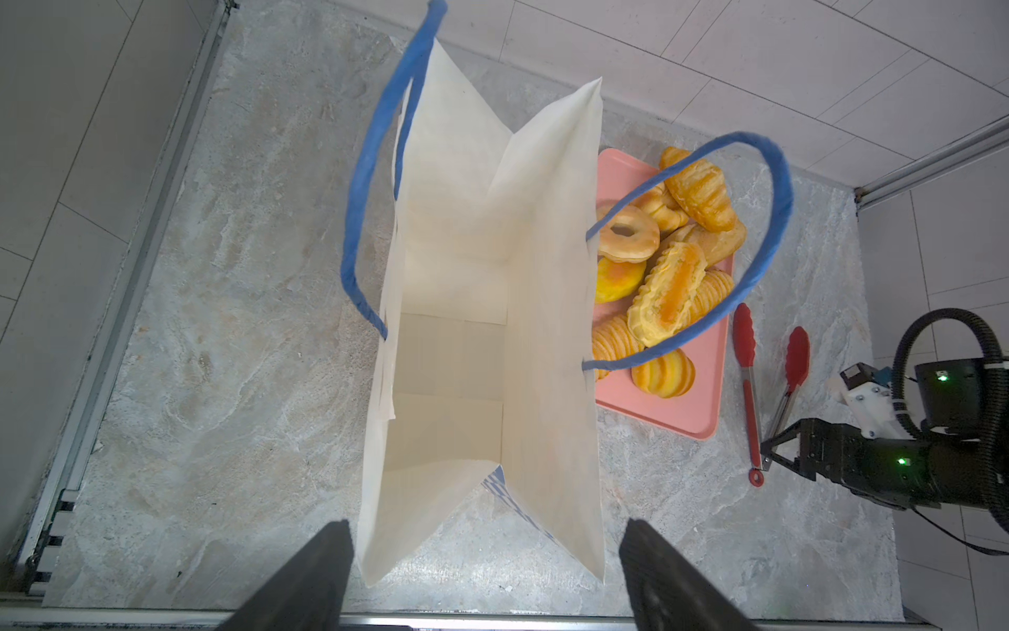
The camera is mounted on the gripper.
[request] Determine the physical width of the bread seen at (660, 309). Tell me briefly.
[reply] The real width of the bread seen at (660, 309) is roughly 66mm.
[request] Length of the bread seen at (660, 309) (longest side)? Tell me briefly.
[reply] The overall length of the bread seen at (660, 309) works out to 148mm.
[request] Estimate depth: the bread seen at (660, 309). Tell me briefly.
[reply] The bread seen at (660, 309) sits 459mm from the camera.
